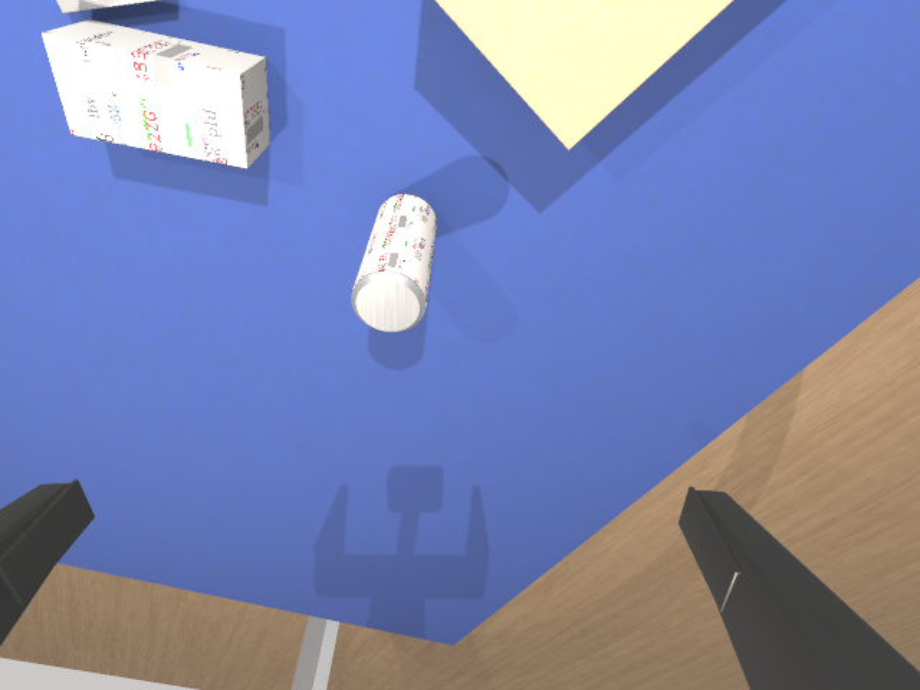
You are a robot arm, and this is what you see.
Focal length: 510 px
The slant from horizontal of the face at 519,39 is 0 degrees.
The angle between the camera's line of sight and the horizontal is 50 degrees.
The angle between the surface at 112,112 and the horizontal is 0 degrees.
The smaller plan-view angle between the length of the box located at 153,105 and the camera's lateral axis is 11 degrees.
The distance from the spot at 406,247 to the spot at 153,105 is 7.8 inches.
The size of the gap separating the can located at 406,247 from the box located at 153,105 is 4.0 inches.
